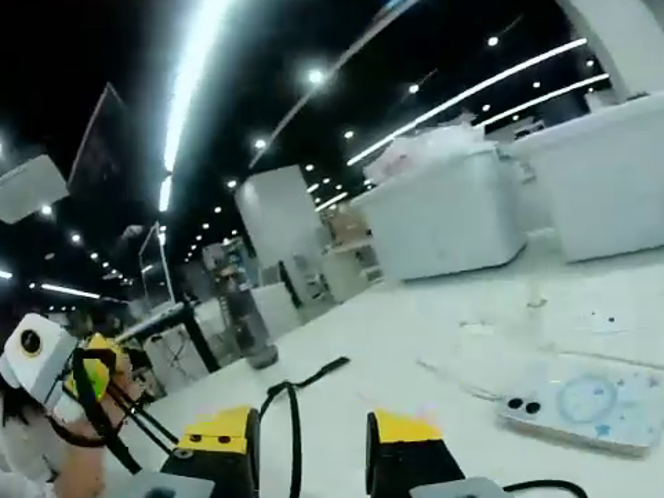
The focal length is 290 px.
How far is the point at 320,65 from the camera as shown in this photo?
9.863ft

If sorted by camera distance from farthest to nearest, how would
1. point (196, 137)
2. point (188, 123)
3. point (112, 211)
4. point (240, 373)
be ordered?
point (196, 137) → point (188, 123) → point (112, 211) → point (240, 373)

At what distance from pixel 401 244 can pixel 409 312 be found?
0.257 m

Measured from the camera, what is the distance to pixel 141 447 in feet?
1.038

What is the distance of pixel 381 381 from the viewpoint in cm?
34.7

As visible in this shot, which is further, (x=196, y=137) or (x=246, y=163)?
(x=246, y=163)

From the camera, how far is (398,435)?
0.253ft

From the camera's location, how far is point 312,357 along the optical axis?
51.9cm

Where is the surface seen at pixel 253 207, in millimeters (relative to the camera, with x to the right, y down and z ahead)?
(-1437, -776, 5200)

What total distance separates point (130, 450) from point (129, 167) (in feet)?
2.412

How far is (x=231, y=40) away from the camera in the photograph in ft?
6.959

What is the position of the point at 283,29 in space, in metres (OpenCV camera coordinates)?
(-0.441, -2.174, 2.241)

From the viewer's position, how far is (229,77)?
2.665 metres

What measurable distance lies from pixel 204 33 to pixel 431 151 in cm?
195.6

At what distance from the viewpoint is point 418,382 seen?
309mm

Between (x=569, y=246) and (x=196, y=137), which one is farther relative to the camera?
(x=196, y=137)

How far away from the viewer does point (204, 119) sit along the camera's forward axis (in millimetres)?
3179

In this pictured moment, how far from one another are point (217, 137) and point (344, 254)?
246.8cm

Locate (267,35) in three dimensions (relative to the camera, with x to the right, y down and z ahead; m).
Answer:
(-0.601, -2.116, 2.241)

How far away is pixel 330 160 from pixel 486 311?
5687mm

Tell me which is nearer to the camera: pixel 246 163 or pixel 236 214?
pixel 246 163

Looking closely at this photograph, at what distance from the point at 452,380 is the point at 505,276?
0.343m

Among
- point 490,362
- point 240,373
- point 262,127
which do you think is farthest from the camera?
point 262,127
